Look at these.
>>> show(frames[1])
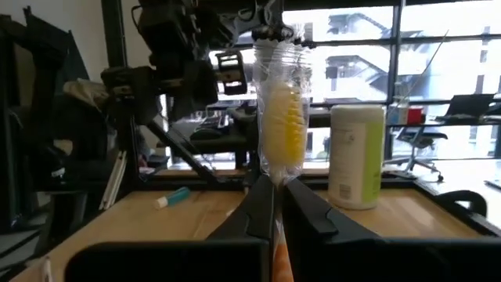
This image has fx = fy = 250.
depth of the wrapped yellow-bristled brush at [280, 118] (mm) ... 109
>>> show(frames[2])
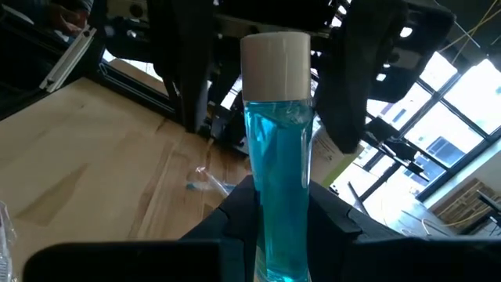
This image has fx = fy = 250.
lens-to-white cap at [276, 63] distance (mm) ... 80
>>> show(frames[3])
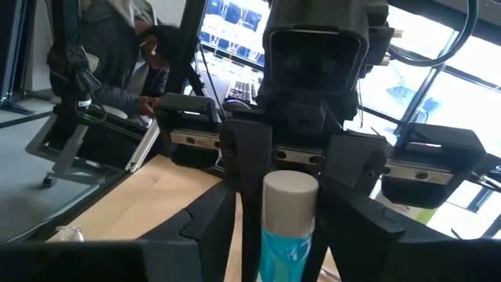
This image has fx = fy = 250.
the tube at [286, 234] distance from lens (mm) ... 97
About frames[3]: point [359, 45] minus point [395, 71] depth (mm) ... -3163
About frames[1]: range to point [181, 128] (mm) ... 1159
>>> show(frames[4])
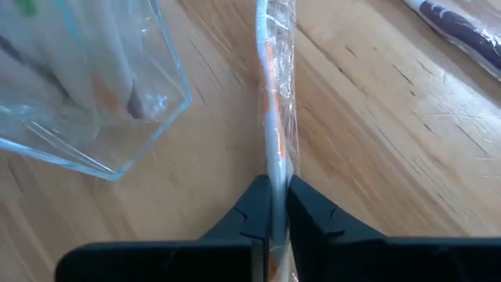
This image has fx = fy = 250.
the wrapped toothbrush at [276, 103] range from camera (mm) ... 108
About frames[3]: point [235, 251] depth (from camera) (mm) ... 441
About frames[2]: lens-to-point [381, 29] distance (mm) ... 116
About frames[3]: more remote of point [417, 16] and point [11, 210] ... point [417, 16]
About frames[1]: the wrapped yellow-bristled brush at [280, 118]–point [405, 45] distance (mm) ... 3990
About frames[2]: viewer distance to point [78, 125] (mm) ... 425
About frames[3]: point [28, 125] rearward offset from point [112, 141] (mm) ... 819
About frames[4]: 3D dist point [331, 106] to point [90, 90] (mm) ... 104
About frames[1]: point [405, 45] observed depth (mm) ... 3343
